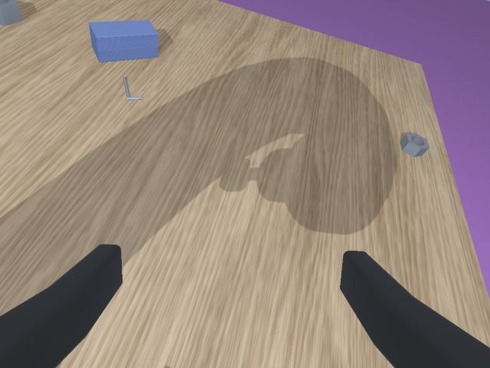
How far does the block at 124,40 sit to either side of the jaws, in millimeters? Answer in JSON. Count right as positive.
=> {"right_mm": -129}
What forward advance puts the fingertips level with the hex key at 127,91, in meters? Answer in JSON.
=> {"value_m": 0.264}
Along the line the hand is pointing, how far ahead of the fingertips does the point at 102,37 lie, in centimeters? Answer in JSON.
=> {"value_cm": 28.6}
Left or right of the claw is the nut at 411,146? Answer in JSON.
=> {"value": "right"}
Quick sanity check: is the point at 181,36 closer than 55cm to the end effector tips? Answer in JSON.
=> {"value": true}
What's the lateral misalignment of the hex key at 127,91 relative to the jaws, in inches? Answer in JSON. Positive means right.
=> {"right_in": -4.6}
